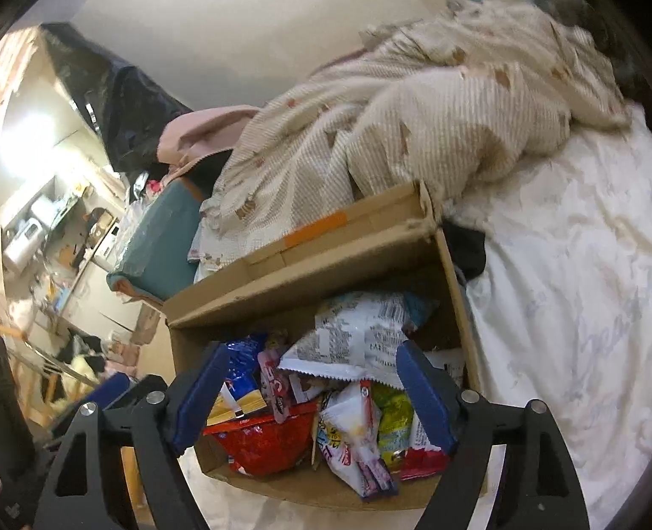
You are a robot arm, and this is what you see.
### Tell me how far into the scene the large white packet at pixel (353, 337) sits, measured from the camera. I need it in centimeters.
17.6

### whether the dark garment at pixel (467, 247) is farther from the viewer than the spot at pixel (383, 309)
yes

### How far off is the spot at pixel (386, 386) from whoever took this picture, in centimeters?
18.8

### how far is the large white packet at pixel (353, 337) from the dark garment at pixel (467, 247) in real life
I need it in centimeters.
18.4

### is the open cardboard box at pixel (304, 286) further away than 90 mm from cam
yes

